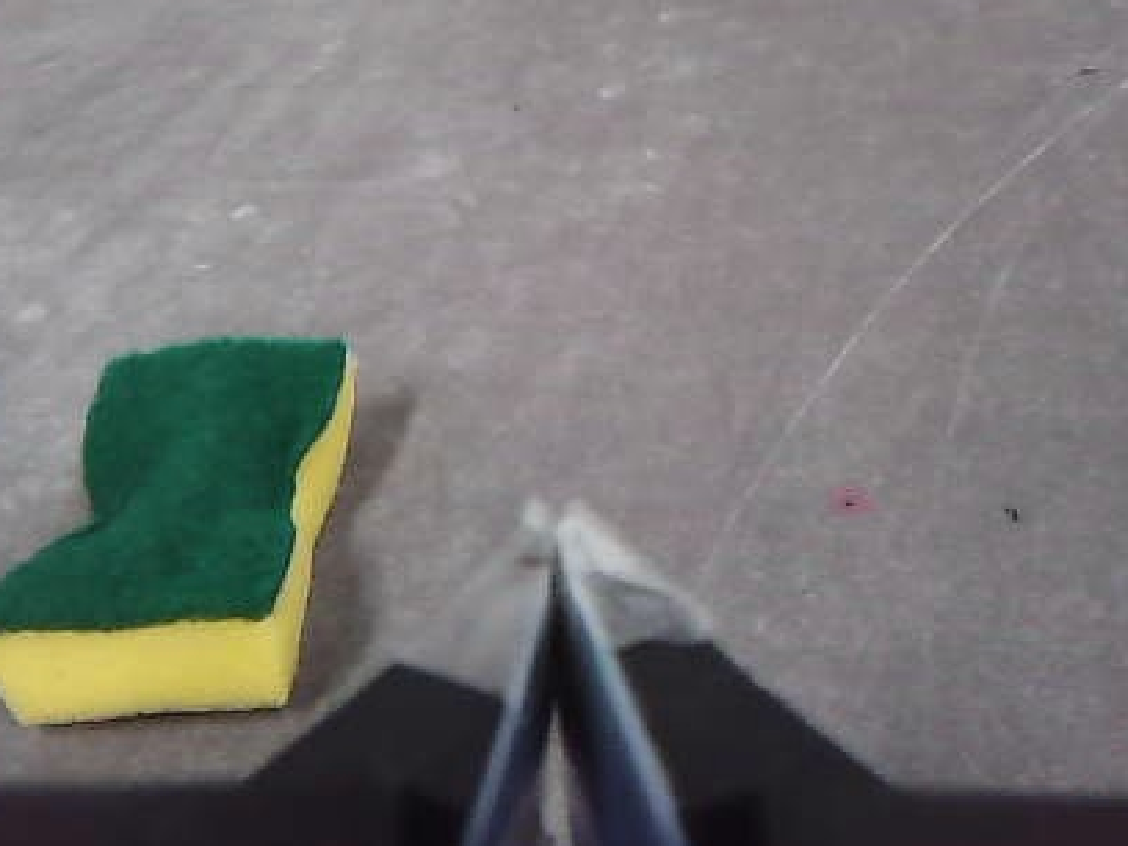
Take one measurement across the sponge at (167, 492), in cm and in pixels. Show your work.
Actual span: about 9.9 cm
Edge pixels: (115, 718), (203, 341)
Apparent span = sqrt((203 - 115)^2 + (718 - 341)^2) = 387 px
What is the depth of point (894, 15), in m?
0.554
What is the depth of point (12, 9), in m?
0.745
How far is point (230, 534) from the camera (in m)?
0.278
